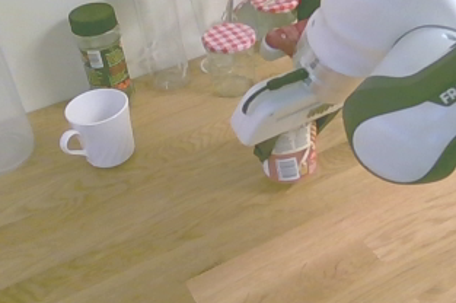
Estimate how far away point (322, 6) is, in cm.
51.1
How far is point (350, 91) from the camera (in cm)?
56.0
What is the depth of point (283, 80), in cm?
55.5
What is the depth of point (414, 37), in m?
0.48
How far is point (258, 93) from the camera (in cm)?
54.6
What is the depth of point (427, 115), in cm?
40.4
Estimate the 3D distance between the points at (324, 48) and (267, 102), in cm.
7.8
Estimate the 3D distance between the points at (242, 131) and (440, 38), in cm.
22.6
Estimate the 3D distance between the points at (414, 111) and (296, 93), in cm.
18.3
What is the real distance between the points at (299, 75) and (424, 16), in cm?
14.0
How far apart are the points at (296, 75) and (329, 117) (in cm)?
16.1
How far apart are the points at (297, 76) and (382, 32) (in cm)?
10.7
